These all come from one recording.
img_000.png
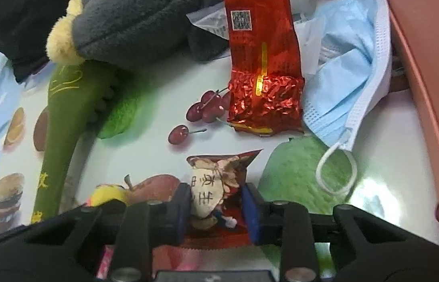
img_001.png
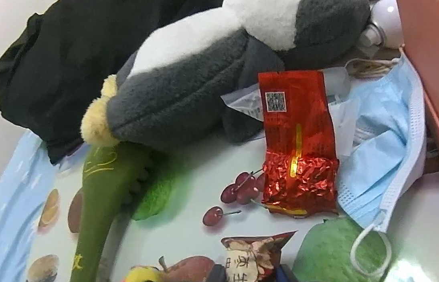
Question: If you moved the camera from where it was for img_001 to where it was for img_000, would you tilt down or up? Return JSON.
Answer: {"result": "down"}

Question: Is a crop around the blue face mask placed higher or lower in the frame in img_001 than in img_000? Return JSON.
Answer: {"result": "lower"}

